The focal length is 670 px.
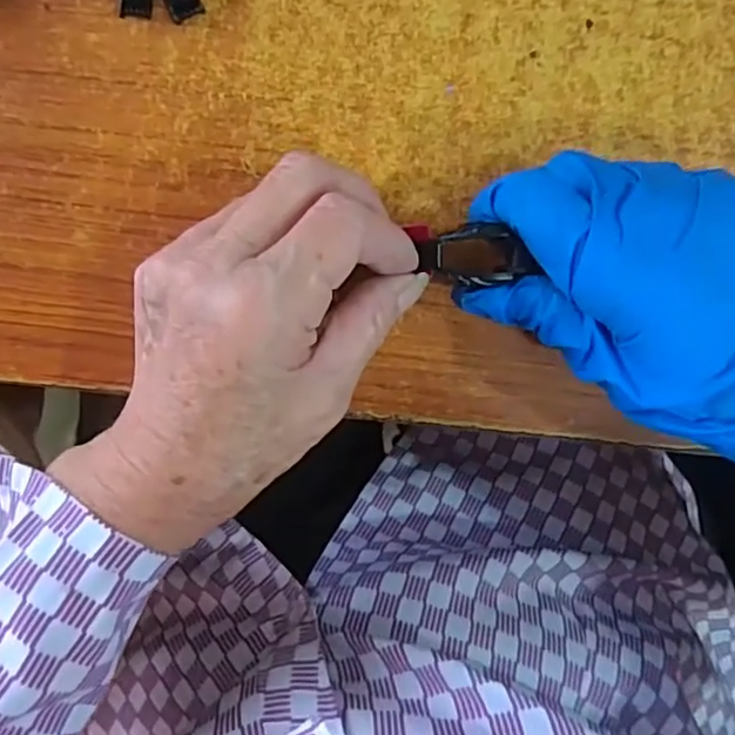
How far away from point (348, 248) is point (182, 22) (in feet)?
0.389

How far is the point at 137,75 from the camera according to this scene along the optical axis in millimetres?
242

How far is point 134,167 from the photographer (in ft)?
0.811

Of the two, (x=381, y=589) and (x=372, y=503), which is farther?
(x=372, y=503)

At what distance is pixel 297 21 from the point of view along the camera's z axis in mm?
244

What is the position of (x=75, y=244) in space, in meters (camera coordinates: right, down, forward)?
(-0.113, -0.047, 0.251)

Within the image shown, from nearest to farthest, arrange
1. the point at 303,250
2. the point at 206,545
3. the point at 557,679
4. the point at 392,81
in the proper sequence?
the point at 303,250
the point at 392,81
the point at 557,679
the point at 206,545

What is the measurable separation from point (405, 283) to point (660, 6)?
0.148 meters

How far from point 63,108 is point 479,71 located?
0.159 m

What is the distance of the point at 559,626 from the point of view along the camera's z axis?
0.315 metres

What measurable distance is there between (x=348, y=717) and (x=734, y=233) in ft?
0.690

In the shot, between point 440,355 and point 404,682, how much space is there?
5.08 inches

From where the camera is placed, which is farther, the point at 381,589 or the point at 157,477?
the point at 381,589

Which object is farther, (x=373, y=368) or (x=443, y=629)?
(x=443, y=629)

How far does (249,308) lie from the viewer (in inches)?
7.35

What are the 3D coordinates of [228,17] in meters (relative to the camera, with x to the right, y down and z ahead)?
(-0.053, -0.132, 0.241)

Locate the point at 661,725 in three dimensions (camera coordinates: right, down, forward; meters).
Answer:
(0.127, 0.154, 0.312)

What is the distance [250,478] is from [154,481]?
29 millimetres

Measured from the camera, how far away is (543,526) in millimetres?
366

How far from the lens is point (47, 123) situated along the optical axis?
0.243m

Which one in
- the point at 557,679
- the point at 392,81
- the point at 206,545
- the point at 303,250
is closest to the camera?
the point at 303,250

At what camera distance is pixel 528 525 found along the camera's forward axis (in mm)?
367

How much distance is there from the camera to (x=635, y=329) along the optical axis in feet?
0.676
